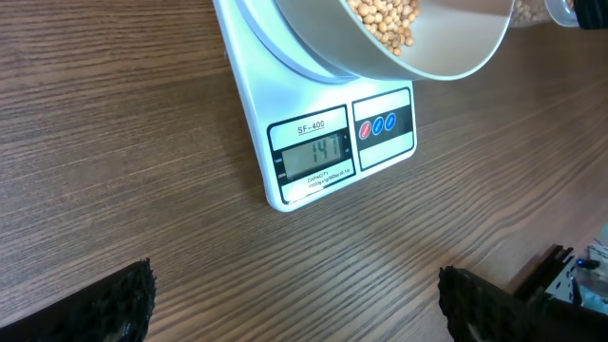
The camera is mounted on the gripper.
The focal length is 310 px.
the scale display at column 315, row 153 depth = 8.5 in
